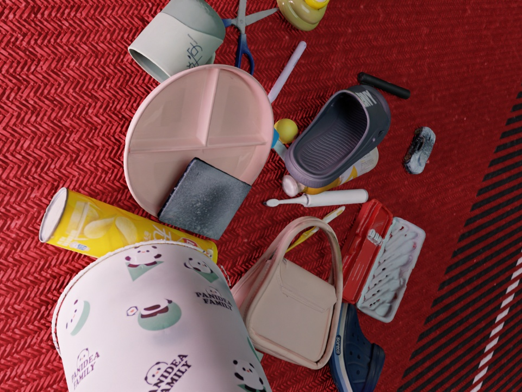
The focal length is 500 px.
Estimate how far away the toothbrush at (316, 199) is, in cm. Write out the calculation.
Edges: (263, 203), (368, 195)
Physical size across the view ≈ 18.3 cm
Apparent size = sqrt((368 - 263)^2 + (203 - 195)^2) = 105 px
Depth = focal length * physical size / apparent size = 500 * 18.3 / 105 = 87.1 cm
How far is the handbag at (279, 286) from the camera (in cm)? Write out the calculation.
Edges: (304, 216), (304, 367)
Physical size across the view ≈ 24.6 cm
Apparent size = 367 - 216 = 151 px
Depth = focal length * physical size / apparent size = 500 * 24.6 / 151 = 81.5 cm
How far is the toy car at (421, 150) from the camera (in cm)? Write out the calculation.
Edges: (429, 127), (410, 173)
Physical size across the view ≈ 10.3 cm
Apparent size = sqrt((429 - 410)^2 + (173 - 127)^2) = 50 px
Depth = focal length * physical size / apparent size = 500 * 10.3 / 50 = 103.0 cm
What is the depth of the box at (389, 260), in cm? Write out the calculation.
Edges: (400, 217), (360, 311)
Physical size across the view ≈ 19.5 cm
Apparent size = sqrt((400 - 360)^2 + (311 - 217)^2) = 102 px
Depth = focal length * physical size / apparent size = 500 * 19.5 / 102 = 95.6 cm
